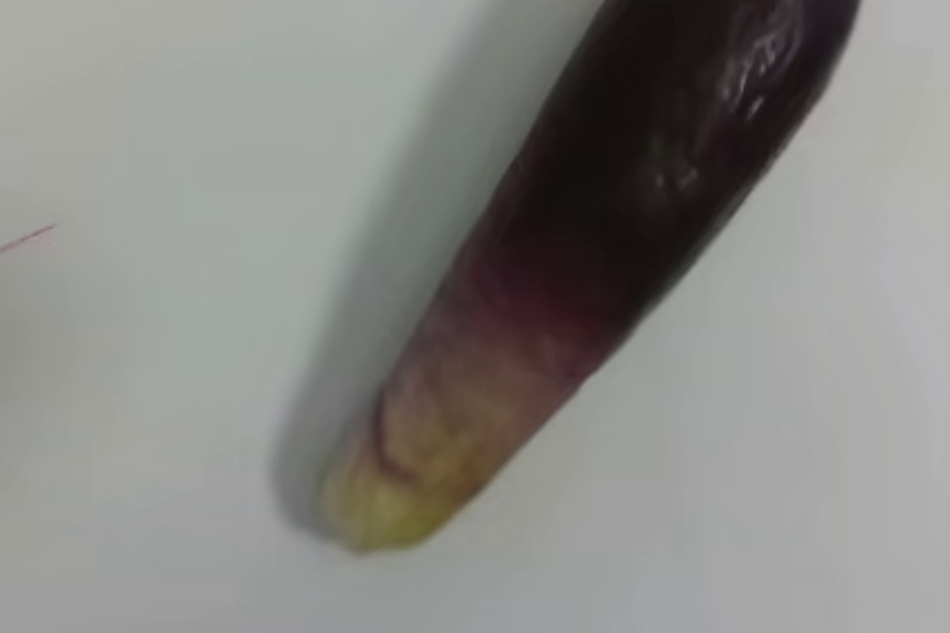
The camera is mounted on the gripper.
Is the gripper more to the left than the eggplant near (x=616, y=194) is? yes
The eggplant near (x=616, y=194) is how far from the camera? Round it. around 25 centimetres
